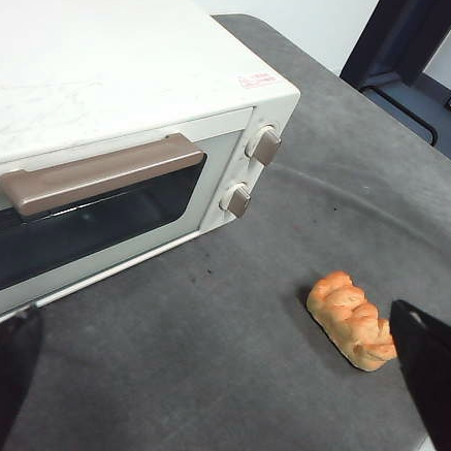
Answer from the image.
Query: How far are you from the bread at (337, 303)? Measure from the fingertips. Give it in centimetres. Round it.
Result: 39 centimetres
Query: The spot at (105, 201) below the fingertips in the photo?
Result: no
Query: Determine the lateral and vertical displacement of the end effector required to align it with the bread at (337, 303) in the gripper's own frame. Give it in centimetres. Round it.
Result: right: 12 centimetres, down: 20 centimetres
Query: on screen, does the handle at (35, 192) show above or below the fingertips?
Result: above
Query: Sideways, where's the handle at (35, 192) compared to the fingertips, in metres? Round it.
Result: left: 0.10 metres
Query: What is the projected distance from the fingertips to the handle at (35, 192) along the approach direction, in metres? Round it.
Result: 0.14 metres
